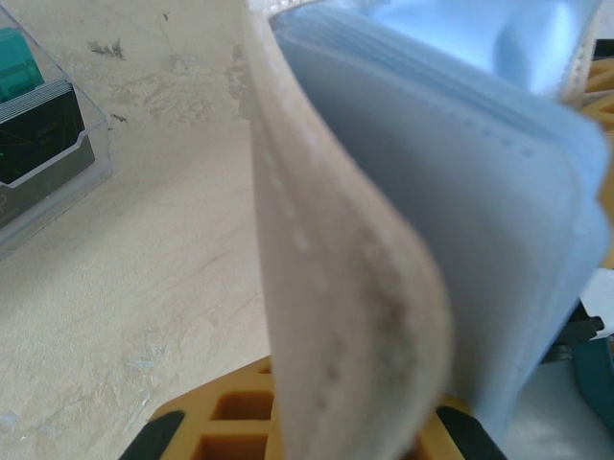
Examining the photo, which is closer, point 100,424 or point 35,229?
point 100,424

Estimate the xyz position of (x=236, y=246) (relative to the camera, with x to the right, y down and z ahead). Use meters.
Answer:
(-0.058, 0.017, 0.324)

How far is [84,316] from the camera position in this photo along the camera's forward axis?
0.228 metres

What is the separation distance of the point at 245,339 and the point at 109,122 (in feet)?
0.673

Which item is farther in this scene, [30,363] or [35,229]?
[35,229]

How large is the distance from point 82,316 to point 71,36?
239 mm

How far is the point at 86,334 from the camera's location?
225mm

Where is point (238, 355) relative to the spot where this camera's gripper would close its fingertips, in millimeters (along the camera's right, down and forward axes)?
(-50, 62, 188)

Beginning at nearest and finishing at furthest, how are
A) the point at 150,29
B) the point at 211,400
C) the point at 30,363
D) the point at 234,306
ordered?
the point at 211,400 < the point at 30,363 < the point at 234,306 < the point at 150,29

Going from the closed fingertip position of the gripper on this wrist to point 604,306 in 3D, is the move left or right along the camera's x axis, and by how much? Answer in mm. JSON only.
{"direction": "right", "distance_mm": 277}

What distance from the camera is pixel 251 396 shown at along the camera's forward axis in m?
0.071

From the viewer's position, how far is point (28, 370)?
0.201 metres

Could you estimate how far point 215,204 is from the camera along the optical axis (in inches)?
12.99

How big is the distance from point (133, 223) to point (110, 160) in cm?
5.5

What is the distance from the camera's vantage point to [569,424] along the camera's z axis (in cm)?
57.2

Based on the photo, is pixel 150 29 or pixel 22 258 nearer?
pixel 22 258

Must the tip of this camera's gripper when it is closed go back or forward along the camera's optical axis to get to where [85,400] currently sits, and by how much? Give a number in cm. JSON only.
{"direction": "forward", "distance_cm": 11.7}

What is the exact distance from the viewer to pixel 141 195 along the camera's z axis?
0.289 meters

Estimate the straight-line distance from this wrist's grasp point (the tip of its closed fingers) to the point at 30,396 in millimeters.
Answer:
187

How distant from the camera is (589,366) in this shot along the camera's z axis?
627mm

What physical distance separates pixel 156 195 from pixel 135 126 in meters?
0.066

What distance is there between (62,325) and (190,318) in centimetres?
8.0

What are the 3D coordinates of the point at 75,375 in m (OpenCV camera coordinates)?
(-0.131, 0.085, 0.212)

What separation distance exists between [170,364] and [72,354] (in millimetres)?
59

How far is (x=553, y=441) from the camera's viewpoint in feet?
1.720

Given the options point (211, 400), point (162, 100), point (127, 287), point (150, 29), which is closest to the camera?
point (211, 400)

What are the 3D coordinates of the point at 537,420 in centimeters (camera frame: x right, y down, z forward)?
(33.2, 27.3, 52.3)
